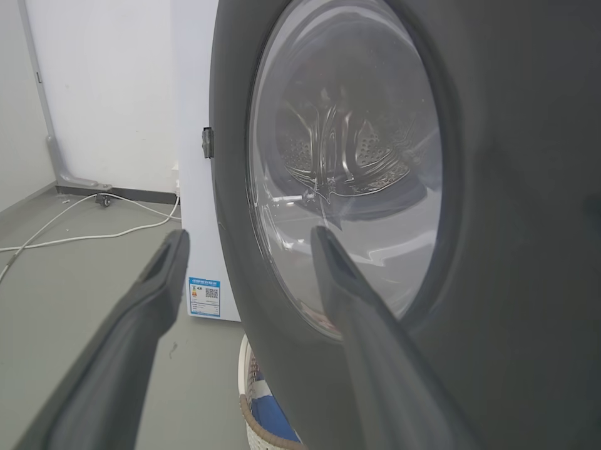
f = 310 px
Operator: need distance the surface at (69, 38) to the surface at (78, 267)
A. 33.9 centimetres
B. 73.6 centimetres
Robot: B
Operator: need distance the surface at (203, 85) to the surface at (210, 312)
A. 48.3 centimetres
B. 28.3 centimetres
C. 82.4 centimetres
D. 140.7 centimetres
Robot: A
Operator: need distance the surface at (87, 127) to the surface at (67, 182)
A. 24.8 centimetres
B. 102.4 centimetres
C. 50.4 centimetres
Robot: A
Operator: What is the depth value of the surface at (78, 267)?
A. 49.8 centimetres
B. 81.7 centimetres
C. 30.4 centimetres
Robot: B
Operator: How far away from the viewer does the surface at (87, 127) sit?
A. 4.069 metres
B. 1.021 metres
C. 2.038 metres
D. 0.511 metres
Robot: B
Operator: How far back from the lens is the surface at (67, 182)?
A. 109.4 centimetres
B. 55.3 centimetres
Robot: A
